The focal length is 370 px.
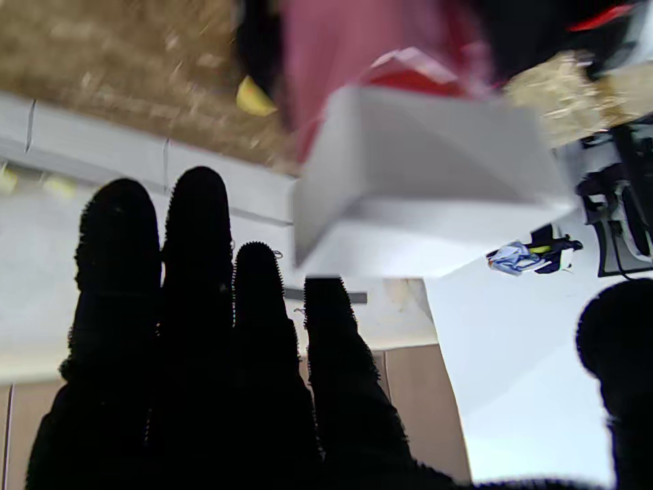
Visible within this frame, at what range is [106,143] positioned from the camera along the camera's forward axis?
0.605m

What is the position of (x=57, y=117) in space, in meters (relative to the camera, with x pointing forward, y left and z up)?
(0.550, 0.433, 0.206)

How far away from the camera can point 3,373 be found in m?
0.418

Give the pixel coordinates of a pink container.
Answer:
(349, 54)

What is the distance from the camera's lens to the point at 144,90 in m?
0.451

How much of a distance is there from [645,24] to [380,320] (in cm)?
93.7

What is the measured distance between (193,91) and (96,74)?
114 mm

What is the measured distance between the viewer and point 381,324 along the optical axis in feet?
3.468

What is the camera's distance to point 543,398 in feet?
5.361

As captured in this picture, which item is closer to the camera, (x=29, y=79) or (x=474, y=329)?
(x=29, y=79)

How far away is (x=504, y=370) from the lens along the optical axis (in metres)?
1.688

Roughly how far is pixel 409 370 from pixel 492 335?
818 millimetres

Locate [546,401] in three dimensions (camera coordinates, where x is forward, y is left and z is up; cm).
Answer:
(162.8, -89.2, -63.9)

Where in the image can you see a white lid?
(425, 184)

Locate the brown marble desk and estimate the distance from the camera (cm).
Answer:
(64, 68), 39.7 cm

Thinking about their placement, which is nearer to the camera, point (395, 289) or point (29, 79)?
point (29, 79)

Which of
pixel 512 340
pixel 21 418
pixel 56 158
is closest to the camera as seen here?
pixel 21 418

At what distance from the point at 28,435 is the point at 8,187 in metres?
0.336

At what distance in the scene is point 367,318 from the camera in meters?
1.026

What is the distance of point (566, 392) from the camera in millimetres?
1632
